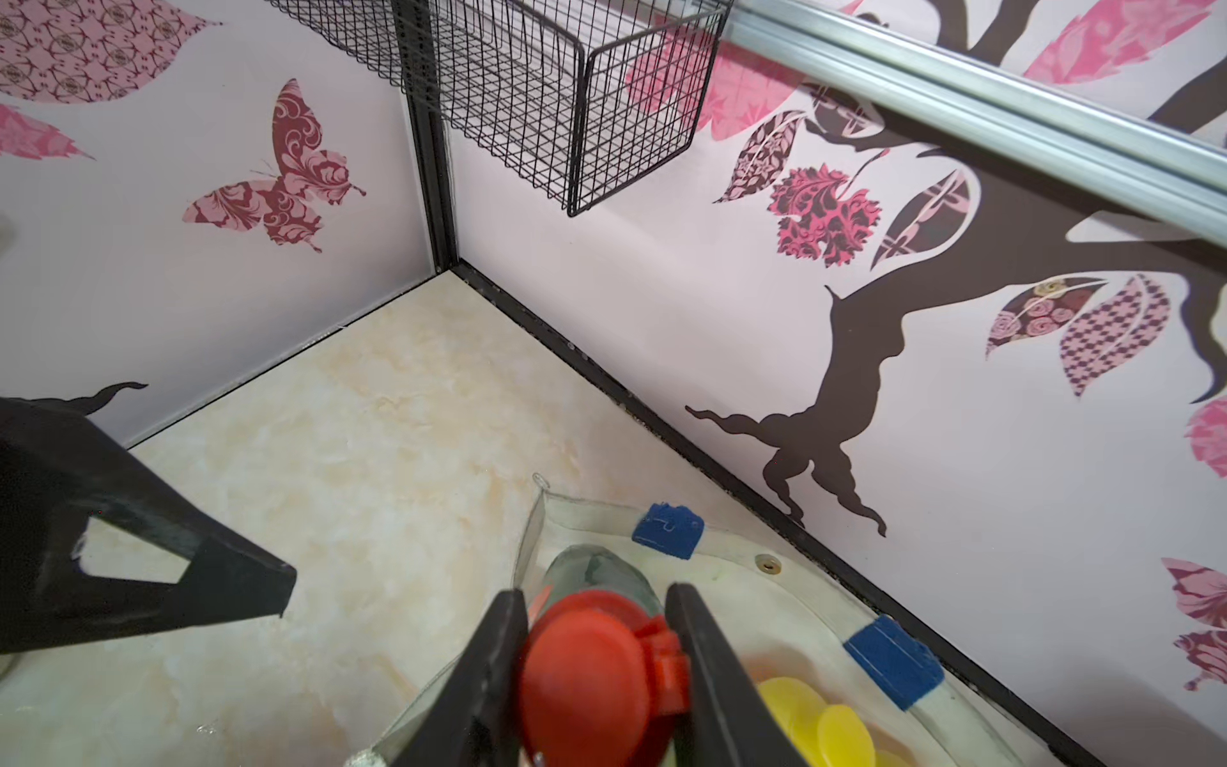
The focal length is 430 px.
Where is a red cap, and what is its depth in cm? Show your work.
Pixel: (607, 664)
Endpoints: (520, 678), (688, 678)
Size in pixels = 688 − 520 = 168 px
True size ≈ 2.8 cm
Distance = focal length × true size / size in pixels = 430 × 2.8 / 168 = 7.2 cm
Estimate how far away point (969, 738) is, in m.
0.222
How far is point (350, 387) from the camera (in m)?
0.538
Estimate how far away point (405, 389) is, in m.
0.549
